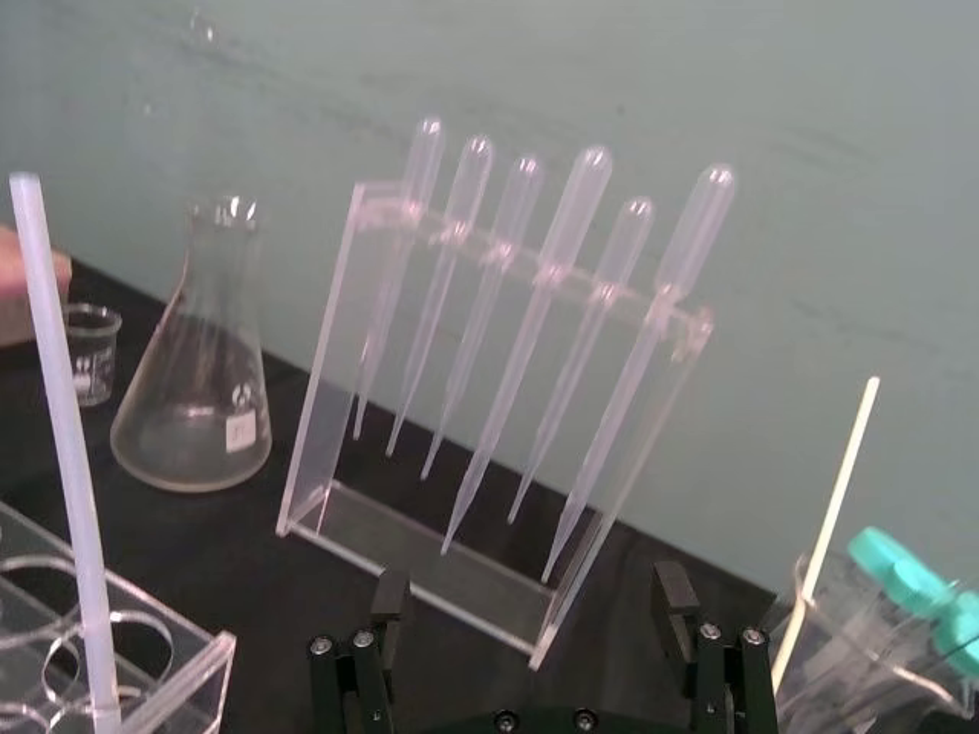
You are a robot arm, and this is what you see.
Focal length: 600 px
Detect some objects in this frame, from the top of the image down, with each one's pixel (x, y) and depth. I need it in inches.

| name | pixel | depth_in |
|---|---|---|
| plastic transfer pipette | [591, 173] | 8.8 |
| plastic transfer pipette | [419, 178] | 10.0 |
| plastic transfer pipette | [525, 178] | 9.2 |
| plastic transfer pipette | [465, 196] | 9.8 |
| plastic transfer pipette | [632, 228] | 9.0 |
| plastic transfer pipette | [693, 237] | 9.0 |
| clear acrylic pipette rack | [393, 277] | 10.8 |
| white plastic rod | [46, 311] | 6.4 |
| small glass beaker | [92, 331] | 13.6 |
| glass Erlenmeyer flask | [191, 416] | 12.4 |
| white plastic rod | [796, 623] | 10.7 |

